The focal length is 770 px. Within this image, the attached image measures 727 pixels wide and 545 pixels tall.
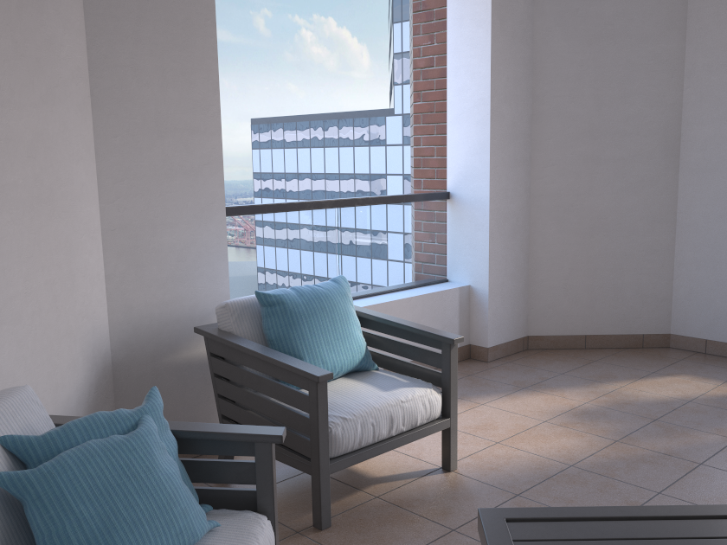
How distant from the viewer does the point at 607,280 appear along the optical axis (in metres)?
5.20

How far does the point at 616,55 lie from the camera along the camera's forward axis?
16.3 feet

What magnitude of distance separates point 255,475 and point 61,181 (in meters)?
1.32

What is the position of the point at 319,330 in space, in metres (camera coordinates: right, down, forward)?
(-0.18, 0.24, 3.18)

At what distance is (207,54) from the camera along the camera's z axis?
336cm

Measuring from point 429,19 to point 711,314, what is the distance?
2688 millimetres

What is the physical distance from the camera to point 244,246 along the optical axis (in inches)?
158

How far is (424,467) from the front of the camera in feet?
10.9

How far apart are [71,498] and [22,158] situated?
121 centimetres

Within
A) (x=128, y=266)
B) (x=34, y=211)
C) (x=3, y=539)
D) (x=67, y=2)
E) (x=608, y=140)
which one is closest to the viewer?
(x=3, y=539)

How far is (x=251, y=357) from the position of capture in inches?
117

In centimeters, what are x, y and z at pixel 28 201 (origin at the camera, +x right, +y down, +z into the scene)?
(-107, -23, 248)

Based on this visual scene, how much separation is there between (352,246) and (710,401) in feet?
7.13

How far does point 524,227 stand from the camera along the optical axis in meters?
5.12

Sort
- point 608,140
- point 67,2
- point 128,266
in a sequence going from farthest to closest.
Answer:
point 608,140 > point 128,266 > point 67,2

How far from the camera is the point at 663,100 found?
5.01 metres

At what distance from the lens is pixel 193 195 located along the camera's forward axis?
337 cm

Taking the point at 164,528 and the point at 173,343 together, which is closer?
the point at 164,528

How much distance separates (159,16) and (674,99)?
340 centimetres

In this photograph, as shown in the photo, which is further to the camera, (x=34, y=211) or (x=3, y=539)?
(x=34, y=211)

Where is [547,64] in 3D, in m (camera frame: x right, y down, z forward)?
(1.20, -1.35, 5.00)

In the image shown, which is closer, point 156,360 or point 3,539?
point 3,539

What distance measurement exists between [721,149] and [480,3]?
5.89 ft
